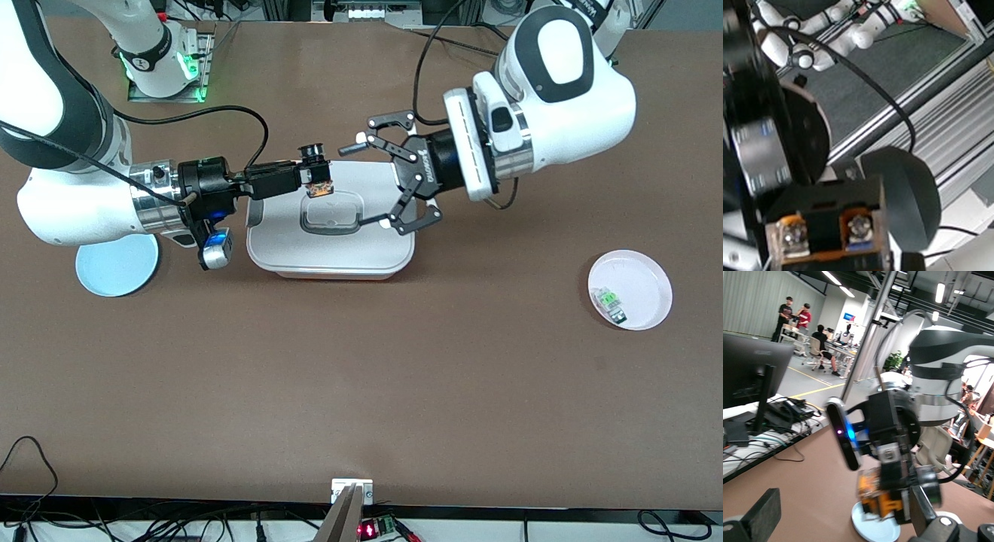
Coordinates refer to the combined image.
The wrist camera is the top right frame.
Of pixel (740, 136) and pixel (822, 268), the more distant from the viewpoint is pixel (740, 136).
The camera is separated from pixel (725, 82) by 0.233m.
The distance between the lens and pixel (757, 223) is 0.246m.
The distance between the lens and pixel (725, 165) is 0.254m.
